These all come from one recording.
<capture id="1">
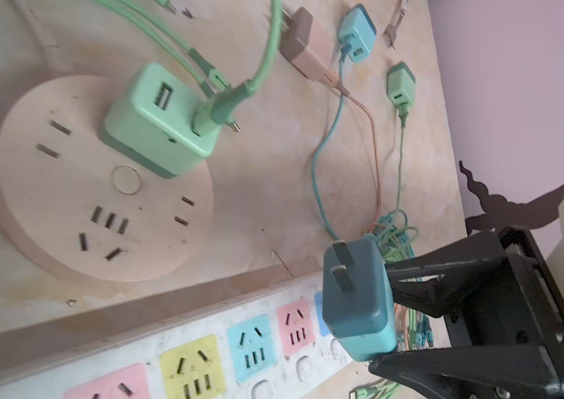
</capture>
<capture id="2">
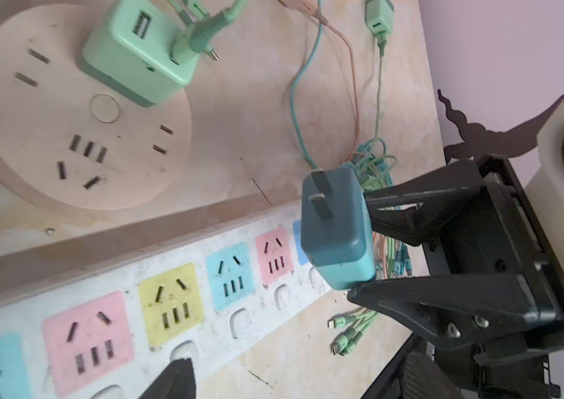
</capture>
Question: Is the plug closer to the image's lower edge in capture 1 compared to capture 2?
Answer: Yes

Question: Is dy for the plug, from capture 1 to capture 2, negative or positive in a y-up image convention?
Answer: Positive

